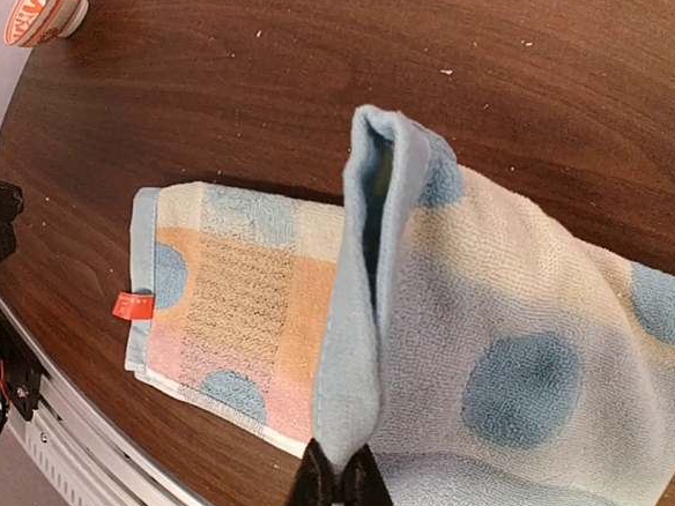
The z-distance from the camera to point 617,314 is 0.11 meters.
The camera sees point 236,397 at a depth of 0.20 meters.
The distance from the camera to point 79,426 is 0.25 meters.
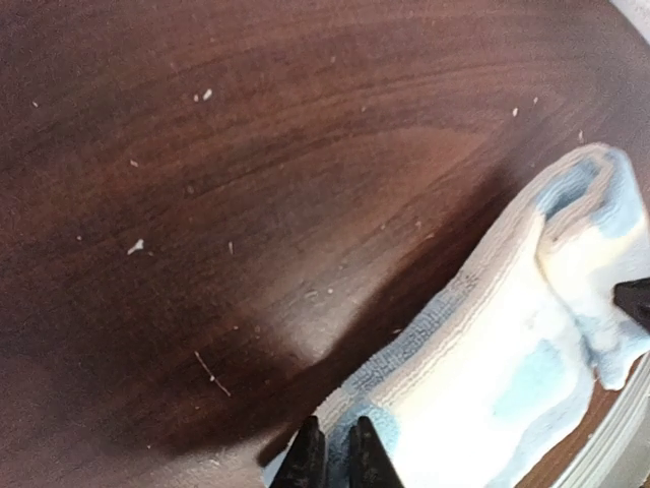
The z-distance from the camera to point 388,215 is 0.11 meters.
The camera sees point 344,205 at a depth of 0.11 meters.
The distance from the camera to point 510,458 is 0.14 meters.
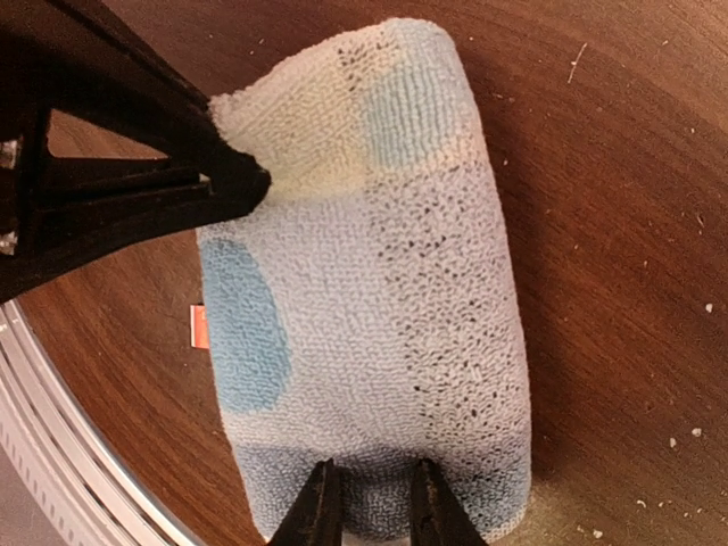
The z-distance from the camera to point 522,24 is 0.10 meters.
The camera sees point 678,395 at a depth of 0.09 meters.
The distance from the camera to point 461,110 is 0.08 meters.
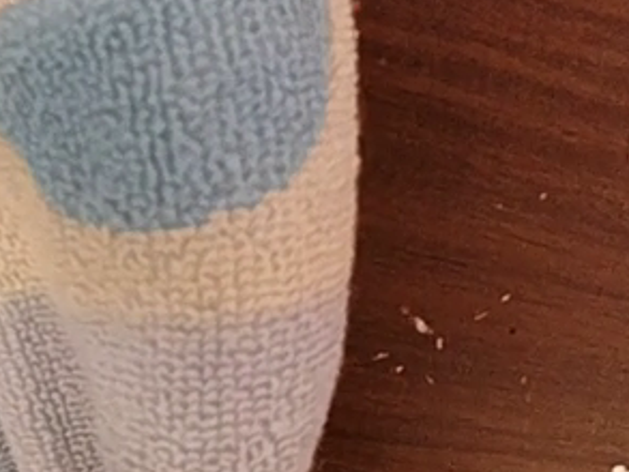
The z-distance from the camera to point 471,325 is 0.13 meters.
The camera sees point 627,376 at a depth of 0.14 meters.
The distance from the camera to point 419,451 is 0.13 meters.
